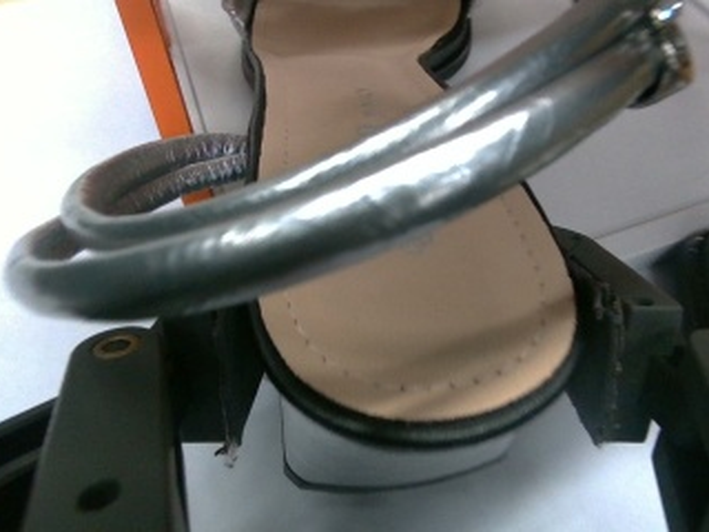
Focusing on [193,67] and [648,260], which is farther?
[193,67]

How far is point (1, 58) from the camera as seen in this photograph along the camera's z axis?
0.19 meters

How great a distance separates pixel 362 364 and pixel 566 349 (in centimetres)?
3.1

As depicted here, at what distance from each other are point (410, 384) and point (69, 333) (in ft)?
0.35

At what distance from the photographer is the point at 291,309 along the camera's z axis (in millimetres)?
73

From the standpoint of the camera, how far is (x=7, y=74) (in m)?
0.19

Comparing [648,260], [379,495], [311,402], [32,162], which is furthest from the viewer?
[32,162]

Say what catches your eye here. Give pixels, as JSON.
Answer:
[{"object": "strappy sandal", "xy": [408, 222]}]

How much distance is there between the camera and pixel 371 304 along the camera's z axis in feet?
0.24

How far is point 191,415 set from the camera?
3.03 inches

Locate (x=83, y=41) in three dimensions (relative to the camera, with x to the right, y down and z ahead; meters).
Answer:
(-0.113, -0.093, 0.200)

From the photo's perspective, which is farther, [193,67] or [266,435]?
[193,67]

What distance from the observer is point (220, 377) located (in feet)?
0.25

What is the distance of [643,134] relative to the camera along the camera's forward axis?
0.17 m

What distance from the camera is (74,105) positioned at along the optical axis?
0.18 m

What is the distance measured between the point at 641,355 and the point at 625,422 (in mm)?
12

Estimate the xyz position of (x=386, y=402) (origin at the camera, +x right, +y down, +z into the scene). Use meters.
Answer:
(0.004, 0.019, 0.066)

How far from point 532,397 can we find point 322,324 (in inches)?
1.26
